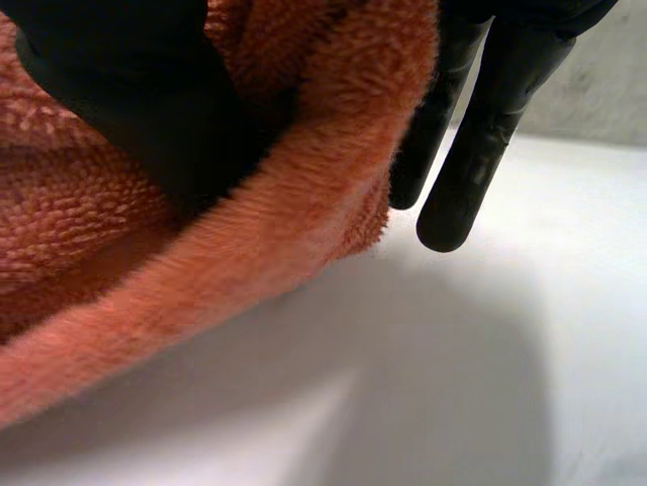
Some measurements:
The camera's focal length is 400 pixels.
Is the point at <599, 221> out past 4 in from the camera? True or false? True.
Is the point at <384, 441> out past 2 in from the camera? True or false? True.
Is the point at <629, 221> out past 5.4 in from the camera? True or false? True.
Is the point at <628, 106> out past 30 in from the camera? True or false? False.
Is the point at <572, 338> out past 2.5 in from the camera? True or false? True.
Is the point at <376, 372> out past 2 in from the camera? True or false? True.
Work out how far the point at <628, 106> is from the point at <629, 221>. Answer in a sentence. distance from the point at <628, 106> to the point at <629, 221> is roughly 12 in
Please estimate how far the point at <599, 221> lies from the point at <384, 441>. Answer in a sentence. The Euclidean distance from the point at <599, 221> to the point at <384, 441> measures 9 in.
